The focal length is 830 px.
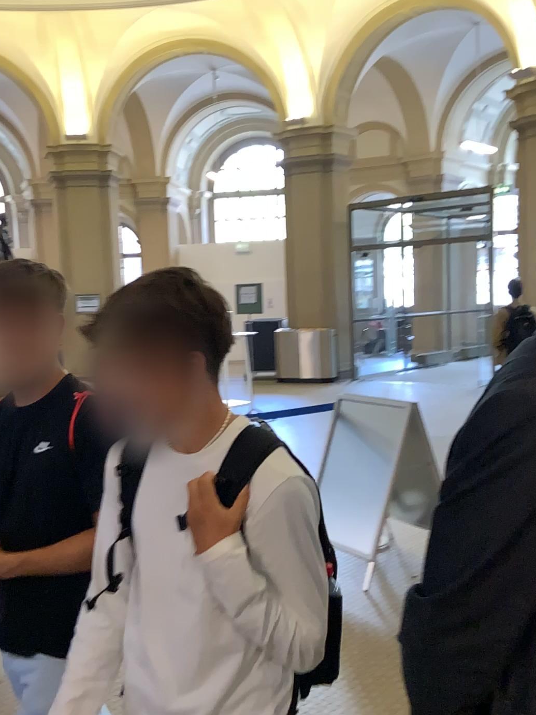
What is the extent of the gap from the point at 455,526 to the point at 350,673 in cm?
270

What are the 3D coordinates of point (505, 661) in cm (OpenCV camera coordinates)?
(31, 39, 107)

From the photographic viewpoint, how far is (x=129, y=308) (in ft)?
4.34

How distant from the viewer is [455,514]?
1049 millimetres

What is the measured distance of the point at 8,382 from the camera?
6.17 ft

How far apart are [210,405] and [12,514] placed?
0.70 m

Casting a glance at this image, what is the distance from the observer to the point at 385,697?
10.5 feet

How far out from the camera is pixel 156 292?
132cm

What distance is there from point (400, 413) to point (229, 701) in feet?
11.4

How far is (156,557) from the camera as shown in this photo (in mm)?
1475

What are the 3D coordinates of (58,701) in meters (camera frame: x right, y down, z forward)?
(-0.39, 0.65, 1.54)

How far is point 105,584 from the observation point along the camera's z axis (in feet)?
5.21

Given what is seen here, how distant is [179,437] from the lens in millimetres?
1456

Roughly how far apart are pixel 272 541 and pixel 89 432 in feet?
2.07

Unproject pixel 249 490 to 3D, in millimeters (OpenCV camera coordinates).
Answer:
(-31, 218, 1351)

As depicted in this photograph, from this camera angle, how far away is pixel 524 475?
100cm

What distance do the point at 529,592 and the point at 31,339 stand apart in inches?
46.8
